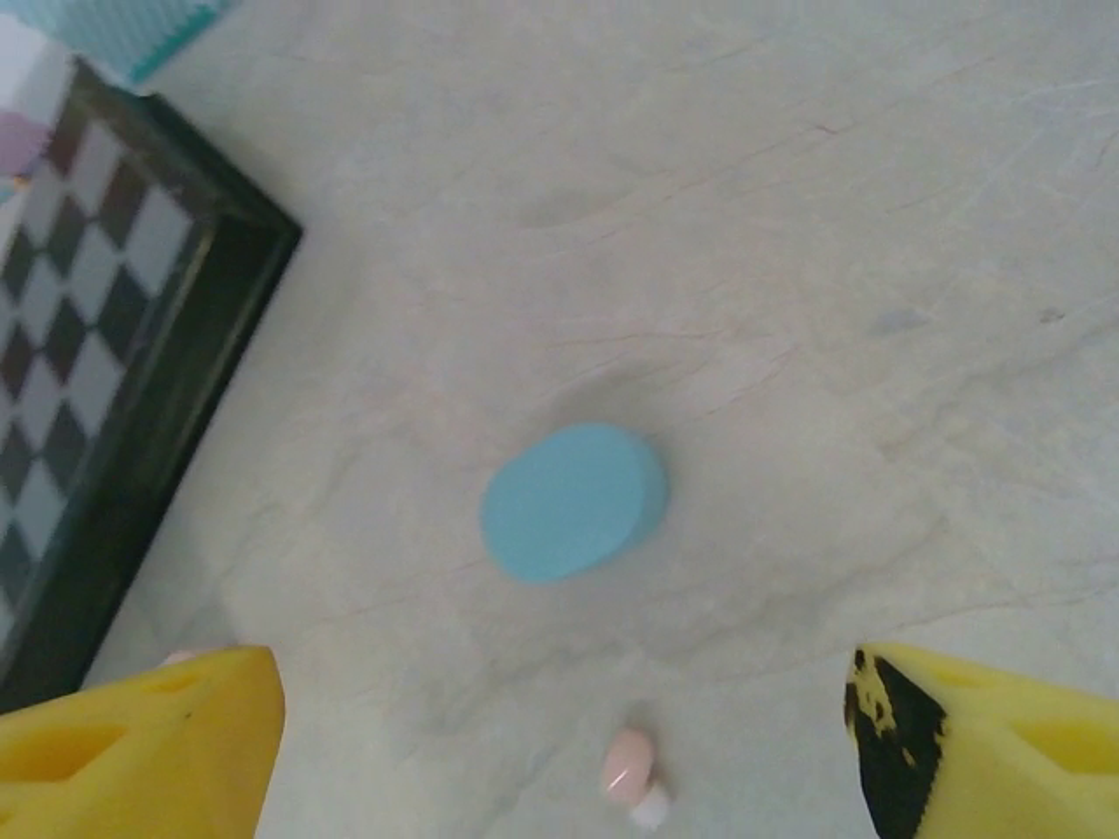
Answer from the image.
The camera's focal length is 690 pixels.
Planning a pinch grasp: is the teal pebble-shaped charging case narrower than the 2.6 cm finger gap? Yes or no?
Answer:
no
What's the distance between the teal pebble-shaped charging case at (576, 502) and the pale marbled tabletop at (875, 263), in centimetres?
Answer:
Straight line: 10.7 cm.
